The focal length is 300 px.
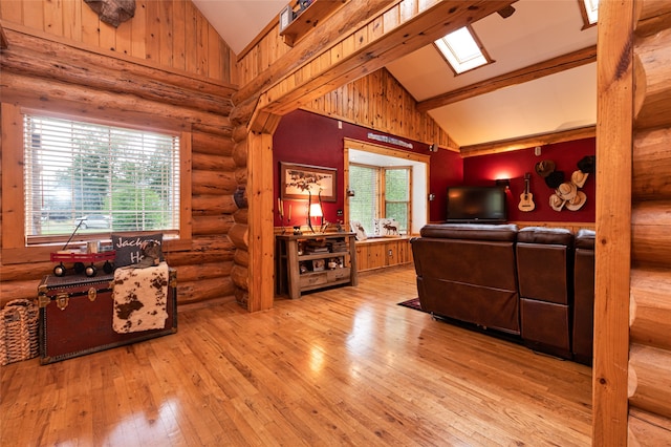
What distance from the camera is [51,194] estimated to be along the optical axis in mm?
2824

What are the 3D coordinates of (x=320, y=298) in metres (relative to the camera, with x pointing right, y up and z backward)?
(-0.21, -1.03, -4.06)

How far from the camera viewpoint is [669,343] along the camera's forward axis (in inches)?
37.1

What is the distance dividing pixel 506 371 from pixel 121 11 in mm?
4925

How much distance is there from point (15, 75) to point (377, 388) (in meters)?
4.00

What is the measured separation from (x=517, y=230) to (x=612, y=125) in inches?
63.8

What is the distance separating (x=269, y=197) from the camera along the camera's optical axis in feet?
11.8

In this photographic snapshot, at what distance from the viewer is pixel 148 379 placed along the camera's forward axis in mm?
2094

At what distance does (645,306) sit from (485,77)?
19.1 ft

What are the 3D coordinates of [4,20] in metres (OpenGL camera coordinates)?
(-2.91, 1.79, -2.60)

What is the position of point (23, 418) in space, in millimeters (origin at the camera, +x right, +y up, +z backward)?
(-1776, -1107, -1682)

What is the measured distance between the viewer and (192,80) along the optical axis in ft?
11.8

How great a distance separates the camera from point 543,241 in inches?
89.5

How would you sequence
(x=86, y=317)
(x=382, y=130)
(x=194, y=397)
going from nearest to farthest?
(x=194, y=397) → (x=86, y=317) → (x=382, y=130)

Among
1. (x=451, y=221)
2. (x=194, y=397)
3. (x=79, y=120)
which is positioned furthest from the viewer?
(x=451, y=221)

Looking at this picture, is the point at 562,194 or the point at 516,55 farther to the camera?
the point at 562,194

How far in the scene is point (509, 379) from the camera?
2.07 m

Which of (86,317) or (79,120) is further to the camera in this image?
(79,120)

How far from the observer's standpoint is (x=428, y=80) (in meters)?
6.02

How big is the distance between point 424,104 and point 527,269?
204 inches

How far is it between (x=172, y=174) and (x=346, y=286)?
9.49 ft

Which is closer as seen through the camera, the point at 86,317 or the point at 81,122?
the point at 86,317

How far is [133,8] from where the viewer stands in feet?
10.5
